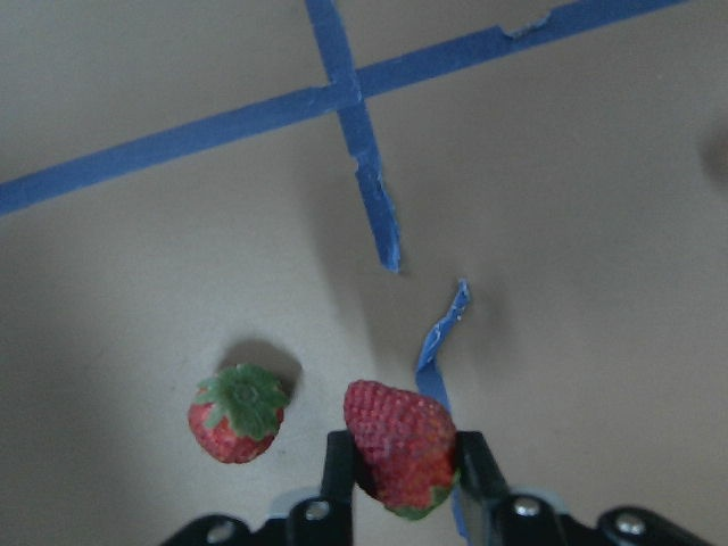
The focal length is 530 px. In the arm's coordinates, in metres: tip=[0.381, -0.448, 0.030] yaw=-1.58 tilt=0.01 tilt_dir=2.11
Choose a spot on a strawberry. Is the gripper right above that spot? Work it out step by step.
Strawberry: at (236, 410)
Going straight down, the gripper lands at: (405, 464)
Error right in the image ~ -0.052 m
Error up in the image ~ 0.017 m
Image right, in the arm's axes = (cos(yaw), sin(yaw)) = (cos(-1.58), sin(-1.58)) = (-0.009, -1.000)
Image up, in the arm's axes = (-sin(yaw), cos(yaw)) = (1.000, -0.009)
Move = error right * image right + error up * image up = -0.052 * (-0.009, -1.000) + 0.017 * (1.000, -0.009) = (0.017, 0.052) m
New position = tip + move = (0.381, -0.448) + (0.017, 0.052) = (0.398, -0.396) m
Distance to move = sqrt(0.017**2 + 0.052**2) = 0.055 m
Lined up (within 0.02 m)? 0.055 >= 0.02, so no
